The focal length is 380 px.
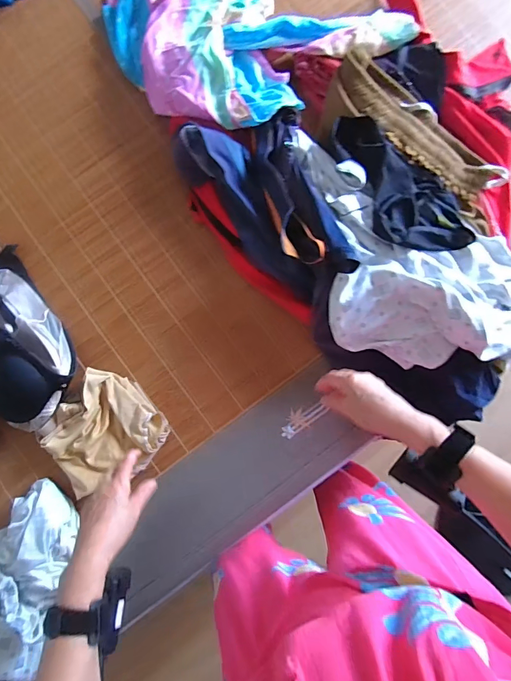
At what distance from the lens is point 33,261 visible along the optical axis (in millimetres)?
673

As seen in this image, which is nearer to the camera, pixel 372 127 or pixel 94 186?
pixel 372 127

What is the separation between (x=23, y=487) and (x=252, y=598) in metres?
0.460

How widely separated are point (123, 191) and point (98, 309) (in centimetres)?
22.6

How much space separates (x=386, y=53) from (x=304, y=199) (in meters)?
0.346

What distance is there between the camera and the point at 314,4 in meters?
0.747

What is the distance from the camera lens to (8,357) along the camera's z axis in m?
0.608

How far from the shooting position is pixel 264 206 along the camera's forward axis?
0.653 metres

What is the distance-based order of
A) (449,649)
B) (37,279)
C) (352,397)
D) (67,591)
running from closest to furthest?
(449,649) < (67,591) < (352,397) < (37,279)

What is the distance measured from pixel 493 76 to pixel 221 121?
1.716 ft

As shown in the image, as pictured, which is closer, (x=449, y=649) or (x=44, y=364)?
(x=449, y=649)

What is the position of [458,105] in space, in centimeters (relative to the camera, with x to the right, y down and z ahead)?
(35.2, -41.5, 68.7)

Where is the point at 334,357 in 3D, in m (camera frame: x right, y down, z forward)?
(0.138, 0.029, 0.706)

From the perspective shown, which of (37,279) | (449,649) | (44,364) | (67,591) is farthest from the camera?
(37,279)

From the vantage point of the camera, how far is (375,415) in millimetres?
458

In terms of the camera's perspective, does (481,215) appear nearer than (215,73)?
No

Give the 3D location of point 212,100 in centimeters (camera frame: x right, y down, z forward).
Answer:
(-7.5, -41.4, 63.5)

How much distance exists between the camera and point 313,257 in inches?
23.71

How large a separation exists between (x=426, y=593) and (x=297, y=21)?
82.5 cm

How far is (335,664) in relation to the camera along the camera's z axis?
0.905ft

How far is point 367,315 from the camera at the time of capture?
0.611 meters

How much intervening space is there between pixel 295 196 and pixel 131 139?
34.2cm

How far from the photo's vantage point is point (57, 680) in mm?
348
